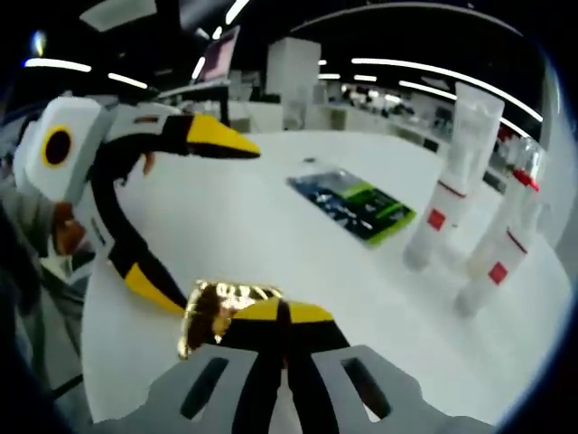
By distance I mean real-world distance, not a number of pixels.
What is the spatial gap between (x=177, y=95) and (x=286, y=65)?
3.827m

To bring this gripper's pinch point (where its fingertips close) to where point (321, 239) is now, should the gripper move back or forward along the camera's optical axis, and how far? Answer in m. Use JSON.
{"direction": "forward", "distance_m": 0.058}

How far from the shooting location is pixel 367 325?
0.112 metres

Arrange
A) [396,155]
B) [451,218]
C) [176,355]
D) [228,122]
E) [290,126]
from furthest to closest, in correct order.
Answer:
[290,126], [228,122], [396,155], [451,218], [176,355]

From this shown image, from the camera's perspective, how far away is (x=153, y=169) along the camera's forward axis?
322mm

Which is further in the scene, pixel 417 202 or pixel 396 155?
pixel 396 155

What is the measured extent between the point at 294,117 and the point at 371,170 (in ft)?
10.648

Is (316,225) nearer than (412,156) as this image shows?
Yes

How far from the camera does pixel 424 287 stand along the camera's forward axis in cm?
13.4

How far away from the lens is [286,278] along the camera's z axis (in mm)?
147

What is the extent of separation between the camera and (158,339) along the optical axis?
0.089 meters

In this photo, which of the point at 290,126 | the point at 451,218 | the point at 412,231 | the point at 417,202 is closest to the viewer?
the point at 451,218

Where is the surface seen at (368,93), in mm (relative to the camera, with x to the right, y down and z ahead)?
(2194, -3318, 4070)

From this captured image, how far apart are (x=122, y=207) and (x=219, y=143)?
0.766 feet

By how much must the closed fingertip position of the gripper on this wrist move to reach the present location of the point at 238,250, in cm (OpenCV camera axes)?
(-5.5, -2.4, 4.0)

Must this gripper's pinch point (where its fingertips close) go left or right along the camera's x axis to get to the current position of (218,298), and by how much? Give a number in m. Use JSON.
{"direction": "left", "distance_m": 0.061}

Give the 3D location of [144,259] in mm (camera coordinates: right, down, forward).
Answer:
(-99, 30, 105)

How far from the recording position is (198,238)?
177 millimetres

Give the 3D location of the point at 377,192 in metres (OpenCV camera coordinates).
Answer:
(0.138, -0.037, 0.268)

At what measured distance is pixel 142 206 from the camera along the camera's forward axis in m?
0.214

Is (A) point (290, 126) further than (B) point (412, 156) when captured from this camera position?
Yes

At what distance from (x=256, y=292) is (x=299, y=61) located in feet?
15.055

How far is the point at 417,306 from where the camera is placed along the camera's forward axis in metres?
0.120

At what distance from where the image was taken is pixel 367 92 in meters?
4.074

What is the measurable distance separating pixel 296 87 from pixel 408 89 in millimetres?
2967

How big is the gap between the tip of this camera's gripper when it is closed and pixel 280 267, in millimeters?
35

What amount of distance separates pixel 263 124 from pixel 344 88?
402.9 centimetres
